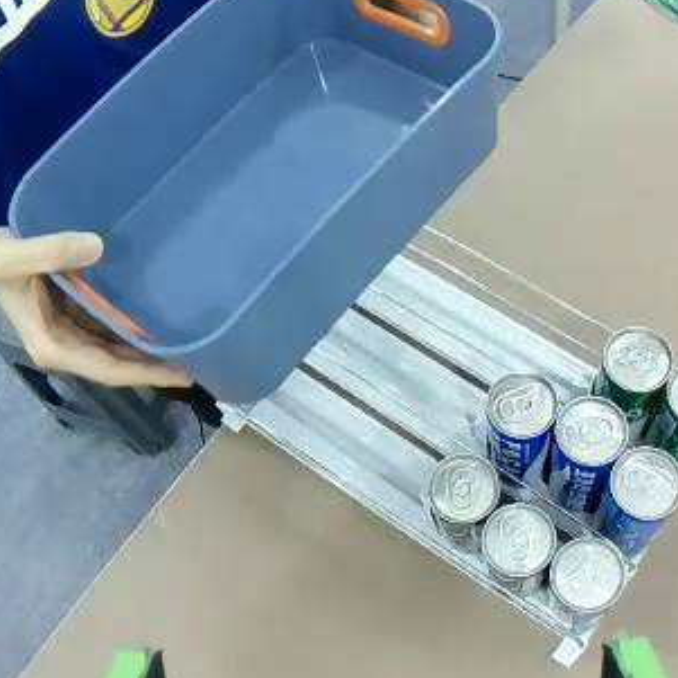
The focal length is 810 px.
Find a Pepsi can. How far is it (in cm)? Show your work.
Pixel: (521, 399)
Edge pixels: (489, 426), (552, 426)
Size in the image = 552 - 489 = 63 px
True size ≈ 4.4 cm
Distance from the camera = focal length * true size / size in the image = 810 * 4.4 / 63 = 56.6 cm
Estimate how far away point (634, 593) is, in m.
0.642
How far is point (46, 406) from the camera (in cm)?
173.7
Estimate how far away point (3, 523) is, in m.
1.708
